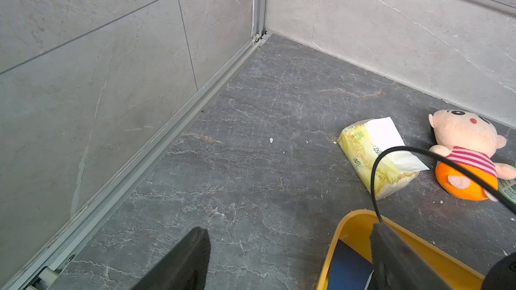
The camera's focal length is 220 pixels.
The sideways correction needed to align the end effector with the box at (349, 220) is 7.9 centimetres to the right.
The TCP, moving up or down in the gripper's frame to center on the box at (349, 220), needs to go 15.8 centimetres down.
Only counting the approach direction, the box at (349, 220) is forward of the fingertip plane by 13.7 centimetres.
